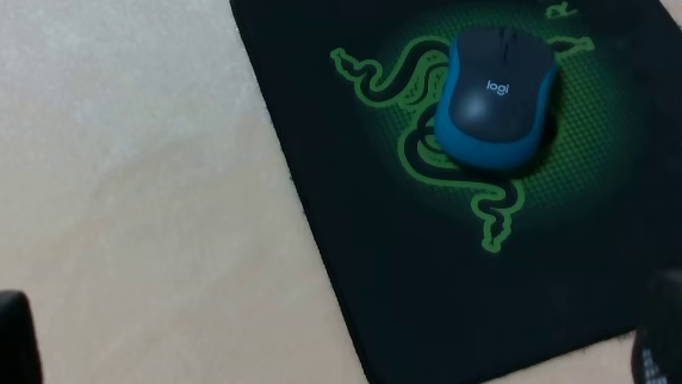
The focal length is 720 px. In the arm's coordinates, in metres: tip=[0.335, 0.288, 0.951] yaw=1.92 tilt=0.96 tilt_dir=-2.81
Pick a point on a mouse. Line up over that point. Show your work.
Mouse: at (489, 118)
Where the gripper would land: below the image
Gap right in the image ≈ 0.095 m
Gap up in the image ≈ 0.170 m
Image right, in the arm's axes = (cos(yaw), sin(yaw)) = (cos(1.92), sin(1.92)) = (-0.342, 0.940)
Image up, in the arm's axes = (-sin(yaw), cos(yaw)) = (-0.940, -0.342)
Move = gap right · image right + gap up · image up = 0.095 · (-0.342, 0.940) + 0.170 · (-0.940, -0.342) = (-0.192, 0.031) m
Goal = tip + move = (0.335, 0.288) + (-0.192, 0.031) = (0.143, 0.319) m
Distance to move = √((-0.192)² + 0.031²) = 0.194 m
Lined up before the move (within 0.02 m)? 0.194 ≥ 0.02, so no
